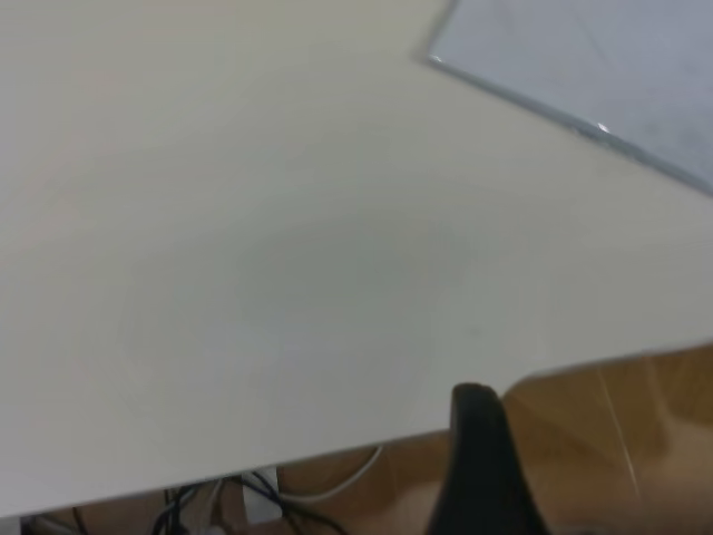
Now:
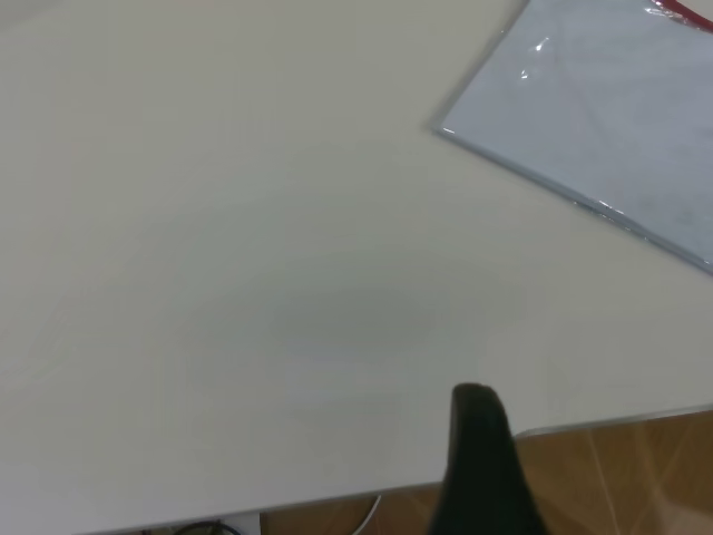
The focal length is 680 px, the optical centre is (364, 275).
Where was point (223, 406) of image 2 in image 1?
[222, 363]
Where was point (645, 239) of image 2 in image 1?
[648, 164]
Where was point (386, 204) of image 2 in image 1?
[376, 144]
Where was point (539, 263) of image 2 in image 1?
[539, 197]
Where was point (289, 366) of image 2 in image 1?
[286, 319]
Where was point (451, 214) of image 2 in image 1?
[445, 150]
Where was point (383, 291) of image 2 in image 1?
[379, 236]
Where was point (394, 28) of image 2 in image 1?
out of view
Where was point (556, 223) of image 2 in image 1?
[555, 153]
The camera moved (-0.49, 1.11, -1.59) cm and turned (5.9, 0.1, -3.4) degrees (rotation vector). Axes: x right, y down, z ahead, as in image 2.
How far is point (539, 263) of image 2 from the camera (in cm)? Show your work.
Same point in image 1: (539, 197)
Lens distortion: small
With the camera's turn undone = (539, 197) rotated by (-5.9, -0.1, 3.4) degrees = (539, 278)
Disparity in y = 278 - 263 = 15 px
Pixels from centre = 278 - 275 = 3 px
Depth = (focal length * move down - pixels from centre * move ahead) / disparity = (680 * 1.11 - 3 * (-1.59)) / 15 = (754.8 - (-4.77)) / 15 = 759.57 / 15 = 50.6 cm
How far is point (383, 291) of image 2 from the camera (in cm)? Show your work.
Same point in image 1: (379, 236)
Lens distortion: small
With the camera's turn undone = (379, 236) rotated by (-5.9, -0.1, 3.4) degrees = (378, 307)
Disparity in y = 307 - 291 = 16 px
Pixels from centre = 307 - 275 = 32 px
Depth = (focal length * move down - pixels from centre * move ahead) / disparity = (680 * 1.11 - 32 * (-1.59)) / 16 = (754.8 - (-50.88)) / 16 = 805.68 / 16 = 50.4 cm
